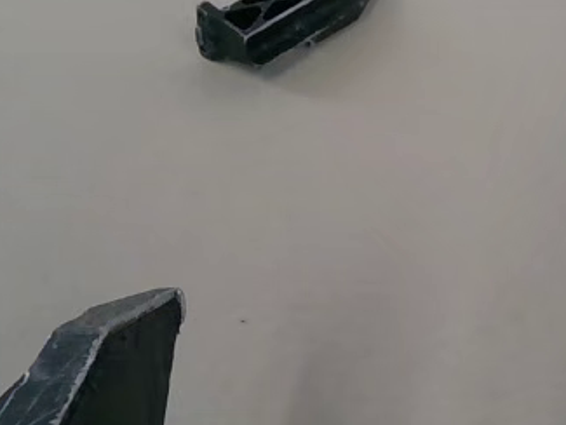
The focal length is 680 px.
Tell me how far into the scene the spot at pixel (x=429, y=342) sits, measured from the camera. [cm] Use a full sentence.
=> The distance from the camera to the spot at pixel (x=429, y=342) is 14.9 centimetres.
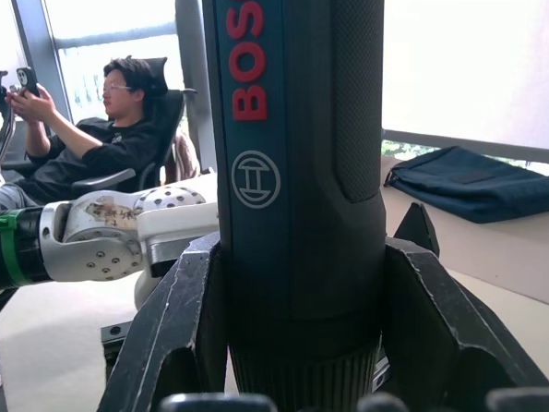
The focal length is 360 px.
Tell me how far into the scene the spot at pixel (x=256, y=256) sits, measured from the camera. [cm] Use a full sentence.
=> The distance from the camera to the spot at pixel (x=256, y=256) is 7.4 centimetres.
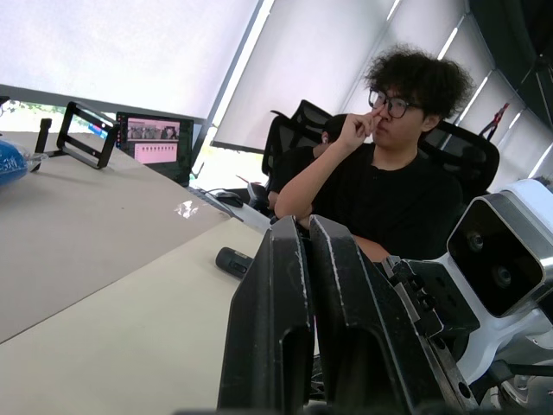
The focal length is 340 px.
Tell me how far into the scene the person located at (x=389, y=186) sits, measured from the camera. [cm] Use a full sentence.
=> The distance from the camera to the person located at (x=389, y=186) is 96.9 centimetres.
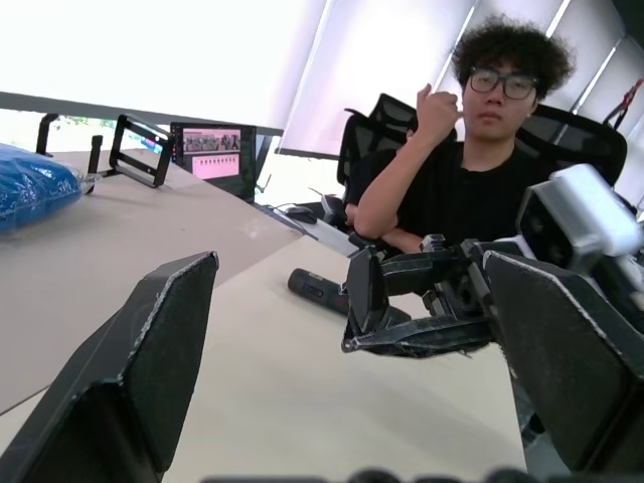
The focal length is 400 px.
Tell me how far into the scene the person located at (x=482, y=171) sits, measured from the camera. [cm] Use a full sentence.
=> The distance from the camera to the person located at (x=482, y=171) is 91.0 centimetres.
